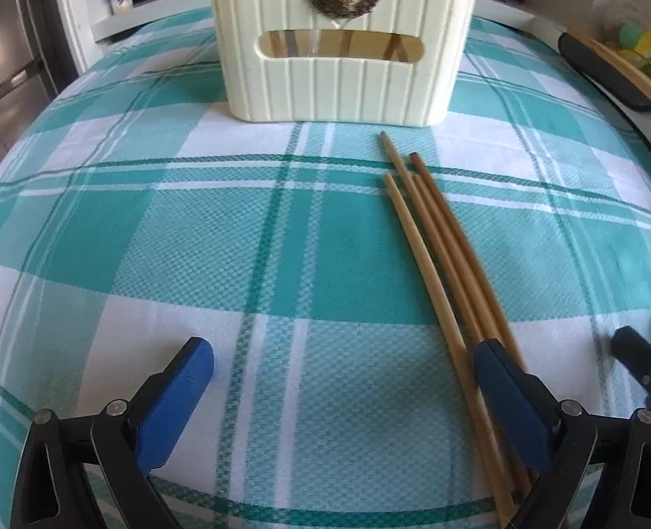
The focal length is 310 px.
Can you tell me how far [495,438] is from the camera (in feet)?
0.30

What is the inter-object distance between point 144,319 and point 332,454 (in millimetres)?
96

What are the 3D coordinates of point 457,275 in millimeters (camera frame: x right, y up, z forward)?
(58, -5, 127)

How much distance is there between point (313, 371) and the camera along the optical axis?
11.0 centimetres

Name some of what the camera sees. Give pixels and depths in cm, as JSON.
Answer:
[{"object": "teal-and-white checked cloth", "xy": [195, 243], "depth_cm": 14.1}]

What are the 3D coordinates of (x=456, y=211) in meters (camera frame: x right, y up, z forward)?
(0.069, 0.028, 0.150)

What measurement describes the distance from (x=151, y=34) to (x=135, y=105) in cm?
34.9

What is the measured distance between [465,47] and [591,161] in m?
0.24

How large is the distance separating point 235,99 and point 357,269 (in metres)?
0.14

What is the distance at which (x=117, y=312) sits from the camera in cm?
12.1

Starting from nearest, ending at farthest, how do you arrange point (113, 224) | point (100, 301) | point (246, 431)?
point (246, 431), point (100, 301), point (113, 224)

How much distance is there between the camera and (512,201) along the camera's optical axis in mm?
156

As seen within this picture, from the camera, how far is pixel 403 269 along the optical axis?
13.3 cm

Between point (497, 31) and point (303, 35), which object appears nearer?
point (303, 35)

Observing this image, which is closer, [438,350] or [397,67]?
[438,350]

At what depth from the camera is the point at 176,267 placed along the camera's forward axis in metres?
0.13

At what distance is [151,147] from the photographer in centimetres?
18.5

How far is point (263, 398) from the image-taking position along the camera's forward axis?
4.09 inches
